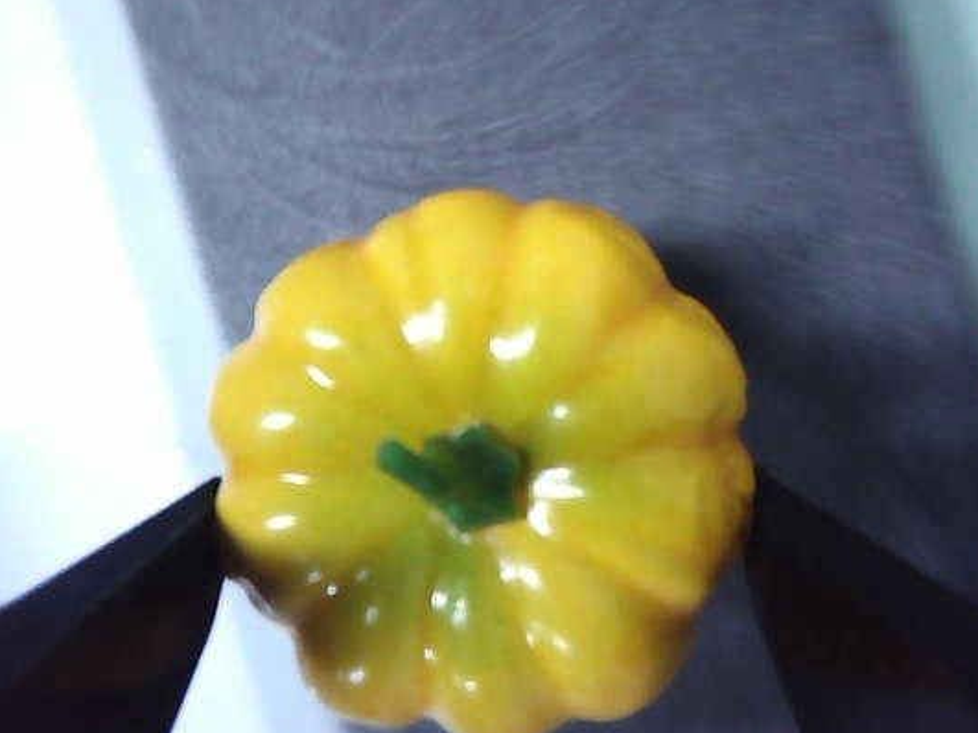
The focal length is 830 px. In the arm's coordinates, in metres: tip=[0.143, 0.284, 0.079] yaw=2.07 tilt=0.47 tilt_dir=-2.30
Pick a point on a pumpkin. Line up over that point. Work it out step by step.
Pumpkin: at (477, 461)
Going straight down, the gripper lands at: (489, 502)
Gap right in the picture ≈ 0.004 m
Gap up in the picture ≈ 0.009 m
Picture right, in the arm's axes = (cos(yaw), sin(yaw)) = (cos(2.07), sin(2.07)) = (-0.479, 0.878)
Picture up, in the arm's axes = (-sin(yaw), cos(yaw)) = (-0.878, -0.479)
Move = gap right × picture right + gap up × picture up = 0.004 × (-0.479, 0.878) + 0.009 × (-0.878, -0.479) = (-0.010, -0.001) m
Target = tip + move = (0.143, 0.284) + (-0.010, -0.001) = (0.133, 0.283) m
Length of the move = √((-0.010)² + (-0.001)²) = 0.010 m
Lined up to begin with (within 0.02 m)? 0.010 < 0.02, so yes
